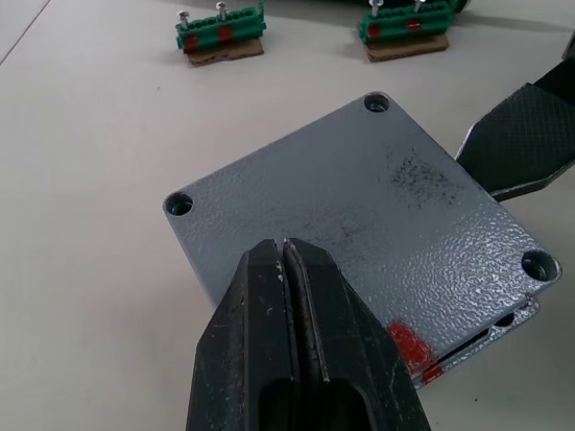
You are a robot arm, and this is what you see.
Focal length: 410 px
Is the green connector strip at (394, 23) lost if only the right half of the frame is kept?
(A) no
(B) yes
A
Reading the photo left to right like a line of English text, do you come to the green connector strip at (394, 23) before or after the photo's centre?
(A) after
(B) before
A
